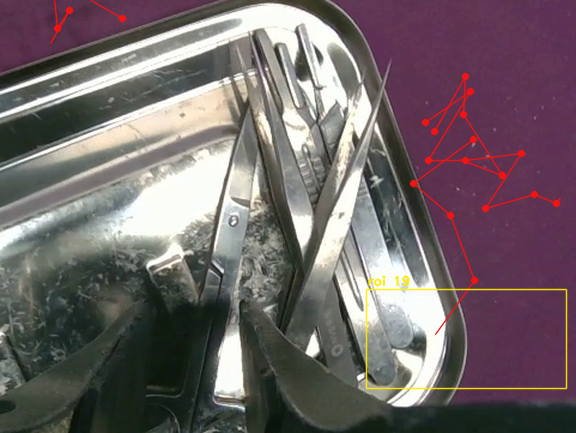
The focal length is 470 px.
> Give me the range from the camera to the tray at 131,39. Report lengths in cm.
15.2
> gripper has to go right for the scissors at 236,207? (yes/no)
yes
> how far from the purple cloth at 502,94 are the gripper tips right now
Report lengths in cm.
15.2
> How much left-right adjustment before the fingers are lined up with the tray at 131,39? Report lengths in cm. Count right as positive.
-2.1
